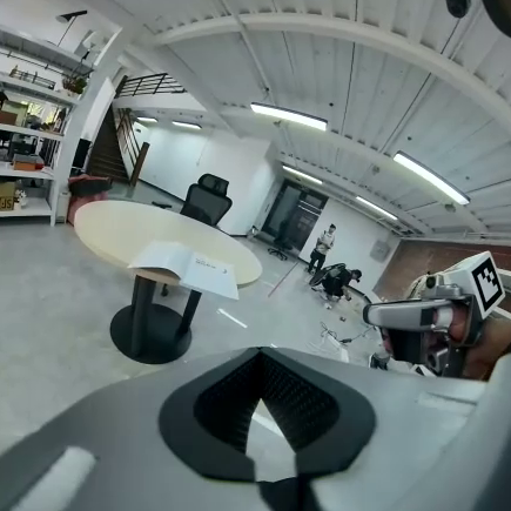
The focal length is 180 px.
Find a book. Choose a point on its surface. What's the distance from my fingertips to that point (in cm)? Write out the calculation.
Where the fingertips would meet: pixel (264, 346), depth ~ 11.0 cm
Book: pixel (200, 274), depth ~ 57.6 cm
Ahead = object depth - fingertip depth = 57.6 - 11.0 = 46.6 cm
Right of the fingertips ~ -18.2 cm
Down from the fingertips ~ -2.3 cm
Total distance = sqrt(ahead**2 + right**2 + down**2) = sqrt(46.6**2 + (-18.2)**2 + (-2.3)**2) = 50.1 cm
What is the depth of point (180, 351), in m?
1.060
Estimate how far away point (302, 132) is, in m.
2.712
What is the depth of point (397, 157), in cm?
166.7
